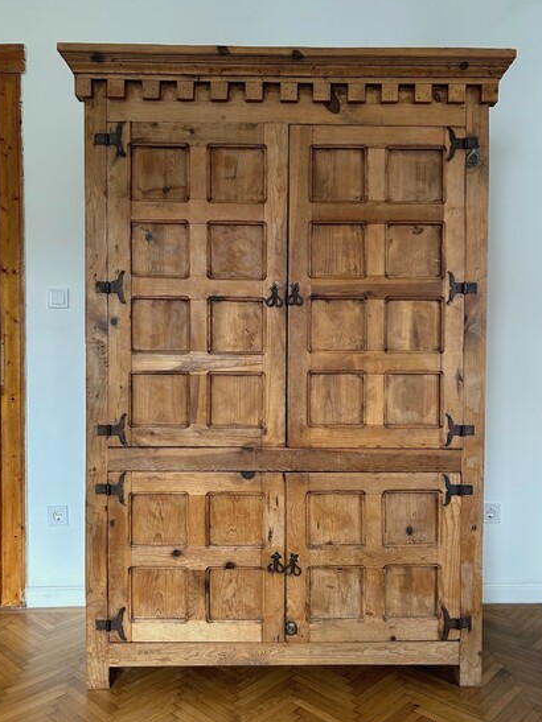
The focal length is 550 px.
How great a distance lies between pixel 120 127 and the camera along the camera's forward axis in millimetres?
1892

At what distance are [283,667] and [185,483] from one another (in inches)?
33.3

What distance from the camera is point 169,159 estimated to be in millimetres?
1905

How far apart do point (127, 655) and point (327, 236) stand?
1.60 meters

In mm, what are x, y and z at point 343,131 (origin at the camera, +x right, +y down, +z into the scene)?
(246, -784, 1898)

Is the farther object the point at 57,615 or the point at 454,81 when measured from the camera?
the point at 57,615

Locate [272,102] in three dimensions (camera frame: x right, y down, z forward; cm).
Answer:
(1, -88, 190)

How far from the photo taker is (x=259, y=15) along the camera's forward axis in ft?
8.20

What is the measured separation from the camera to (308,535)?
191cm

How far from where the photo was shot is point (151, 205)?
1.90m

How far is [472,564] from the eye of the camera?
190 centimetres

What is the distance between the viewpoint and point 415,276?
1.91m

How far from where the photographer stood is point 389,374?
1909 mm

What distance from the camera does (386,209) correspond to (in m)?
1.89

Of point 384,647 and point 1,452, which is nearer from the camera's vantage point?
point 384,647

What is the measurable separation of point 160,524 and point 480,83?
1.86 meters

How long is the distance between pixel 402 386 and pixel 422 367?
3.7 inches

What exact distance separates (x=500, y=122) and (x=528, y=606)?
2241 millimetres

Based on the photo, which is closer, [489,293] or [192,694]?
[192,694]

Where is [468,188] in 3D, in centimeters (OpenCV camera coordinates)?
(68, -59, 189)

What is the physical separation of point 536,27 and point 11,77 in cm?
237
